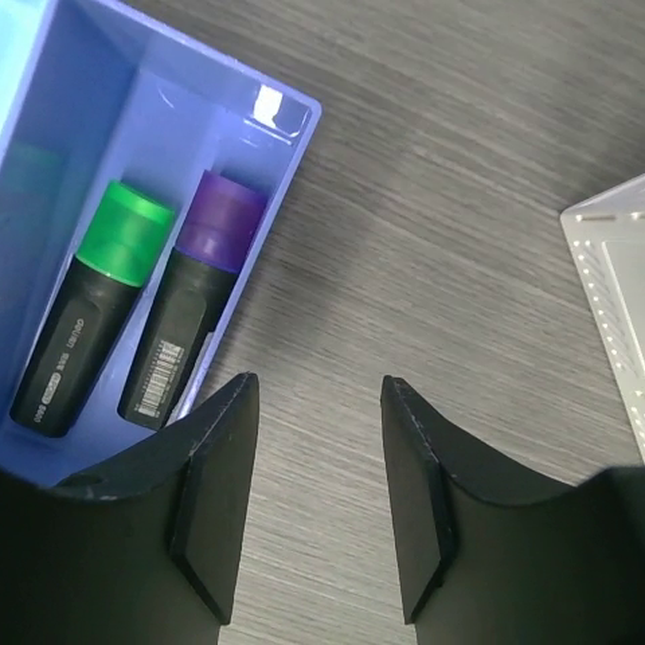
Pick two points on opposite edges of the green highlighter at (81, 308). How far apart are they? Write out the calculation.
Physical span ≈ 2.6 cm
Edge pixels: (57, 297), (121, 328)
Span in the image = √((121 − 57)² + (328 − 297)²) = 71 px
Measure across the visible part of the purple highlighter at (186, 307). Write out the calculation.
Physical span ≈ 10.3 cm
Edge pixels: (139, 423), (237, 184)
Span in the image = √((237 − 139)² + (423 − 184)²) = 258 px
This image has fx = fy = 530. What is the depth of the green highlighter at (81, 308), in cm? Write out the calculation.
Distance = focal length × physical span / span in the image = 530 × 2.6 / 71 = 19.4 cm
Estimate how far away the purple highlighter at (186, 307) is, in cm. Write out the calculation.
Distance = focal length × physical span / span in the image = 530 × 10.3 / 258 = 21.2 cm
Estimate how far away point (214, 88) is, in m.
0.175
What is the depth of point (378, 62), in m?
0.205
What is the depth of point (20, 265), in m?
0.182
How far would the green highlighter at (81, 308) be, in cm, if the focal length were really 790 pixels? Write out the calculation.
Distance = focal length × physical span / span in the image = 790 × 2.6 / 71 = 28.9 cm
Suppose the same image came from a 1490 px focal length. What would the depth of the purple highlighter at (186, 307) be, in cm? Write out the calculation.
Distance = focal length × physical span / span in the image = 1490 × 10.3 / 258 = 59.5 cm
